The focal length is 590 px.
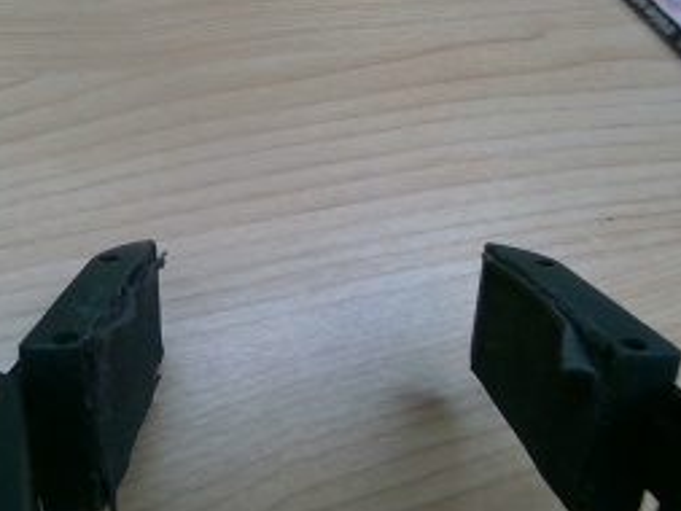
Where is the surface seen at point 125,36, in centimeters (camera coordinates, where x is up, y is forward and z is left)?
(6.0, 15.4, 5.9)

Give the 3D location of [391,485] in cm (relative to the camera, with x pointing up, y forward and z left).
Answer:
(-4.0, 10.3, -0.8)

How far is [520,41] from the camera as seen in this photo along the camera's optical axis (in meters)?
0.19

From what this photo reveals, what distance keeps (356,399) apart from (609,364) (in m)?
0.05

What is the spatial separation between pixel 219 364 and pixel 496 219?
7.6cm

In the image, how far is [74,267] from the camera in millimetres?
111

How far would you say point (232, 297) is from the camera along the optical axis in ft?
0.38

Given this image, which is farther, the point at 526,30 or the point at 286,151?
the point at 526,30

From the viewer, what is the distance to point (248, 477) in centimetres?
9.8

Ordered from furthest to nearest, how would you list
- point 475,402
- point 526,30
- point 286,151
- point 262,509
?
point 526,30 > point 286,151 > point 475,402 > point 262,509

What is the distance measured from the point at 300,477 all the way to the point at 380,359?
28 millimetres

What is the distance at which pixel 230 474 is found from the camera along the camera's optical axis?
9.7 centimetres

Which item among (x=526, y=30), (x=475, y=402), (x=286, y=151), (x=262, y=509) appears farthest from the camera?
(x=526, y=30)

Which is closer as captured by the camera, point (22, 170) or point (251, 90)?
point (22, 170)

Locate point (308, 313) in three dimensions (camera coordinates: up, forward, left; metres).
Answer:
(-0.012, 0.118, 0.007)

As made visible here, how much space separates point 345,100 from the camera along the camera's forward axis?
158mm

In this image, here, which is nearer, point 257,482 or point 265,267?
point 257,482

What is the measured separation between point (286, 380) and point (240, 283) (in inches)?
0.88

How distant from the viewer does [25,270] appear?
0.11m

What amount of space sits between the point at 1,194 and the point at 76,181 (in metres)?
0.02

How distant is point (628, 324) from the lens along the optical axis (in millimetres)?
75

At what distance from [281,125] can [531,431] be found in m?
0.10

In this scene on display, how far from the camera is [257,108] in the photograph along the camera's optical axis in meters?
0.15
